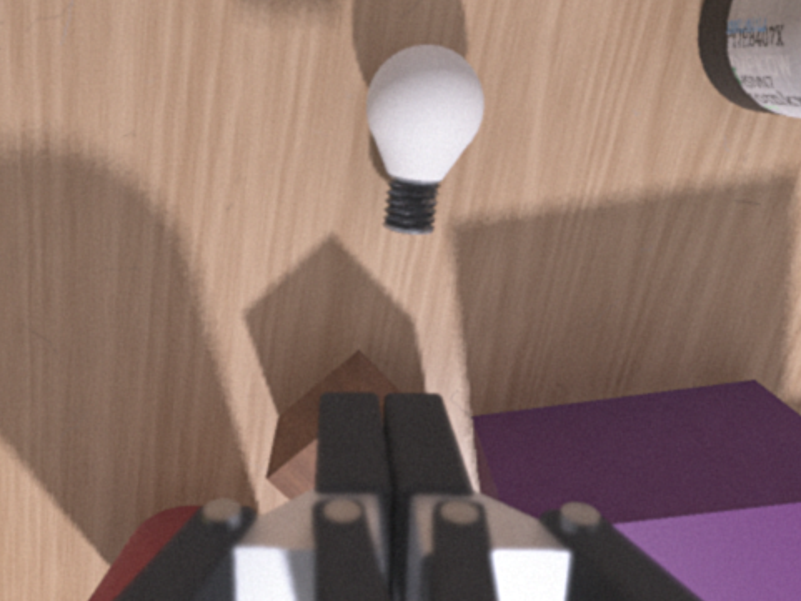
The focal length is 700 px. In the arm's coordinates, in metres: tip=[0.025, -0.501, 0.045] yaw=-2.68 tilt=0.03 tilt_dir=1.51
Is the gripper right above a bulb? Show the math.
Bulb: at (422, 129)
Spot straight below the gripper: (368, 310)
Error right in the image ≈ 0.011 m
Error up in the image ≈ 0.055 m
Image right, in the arm's axes = (cos(yaw), sin(yaw)) = (cos(-2.68), sin(-2.68)) = (-0.895, -0.445)
Image up, in the arm's axes = (-sin(yaw), cos(yaw)) = (0.445, -0.895)
Move = error right × image right + error up × image up = 0.011 × (-0.895, -0.445) + 0.055 × (0.445, -0.895) = (0.015, -0.054) m
Target = tip + move = (0.025, -0.501) + (0.015, -0.054) = (0.040, -0.555) m
Distance to move = √(0.015² + (-0.054)²) = 0.056 m
Lined up (within 0.02 m)? 0.056 ≥ 0.02, so no
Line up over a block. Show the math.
Block: at (711, 508)
Spot straight below the gripper: (368, 310)
Error right in the image ≈ 0.077 m
Error up in the image ≈ -0.027 m
Image right, in the arm's axes = (cos(yaw), sin(yaw)) = (cos(-2.68), sin(-2.68)) = (-0.895, -0.445)
Image up, in the arm's axes = (-sin(yaw), cos(yaw)) = (0.445, -0.895)
Move = error right × image right + error up × image up = 0.077 × (-0.895, -0.445) + (-0.027) × (0.445, -0.895) = (-0.081, -0.010) m
Target = tip + move = (0.025, -0.501) + (-0.081, -0.010) = (-0.056, -0.511) m
Distance to move = √((-0.081)² + (-0.010)²) = 0.082 m
Already lined up (within 0.02 m)? 0.082 ≥ 0.02, so no
